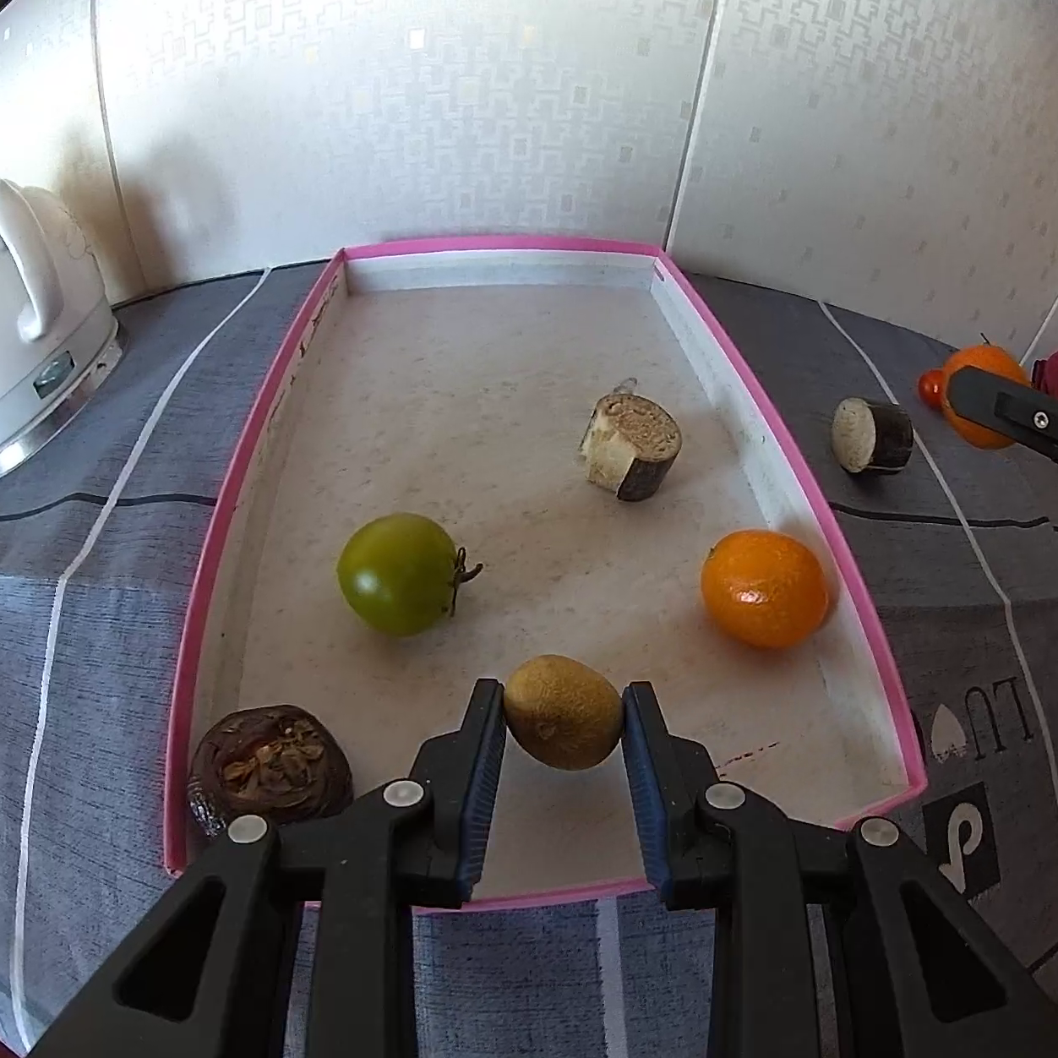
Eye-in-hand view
When a scanner sweeps this picture from top to bottom, does it reach the dark brown wrinkled fruit located at (275, 765) earlier than the orange fruit located at (764, 585)?
Answer: no
If I stand where the camera is, which way do I move my hand to go from the dark brown wrinkled fruit located at (275, 765) to the orange fruit located at (764, 585), right or left?
Answer: right
In a coordinate system for this image where y increases upward, would the green tomato located at (402, 569) get a lower y value than the dark brown wrinkled fruit located at (275, 765)?
Answer: no
In a pixel editor, which arrow, left or right, would you hold to drag a marker placed on the dark brown wrinkled fruit located at (275, 765) over to the orange fruit located at (764, 585)?
Answer: right
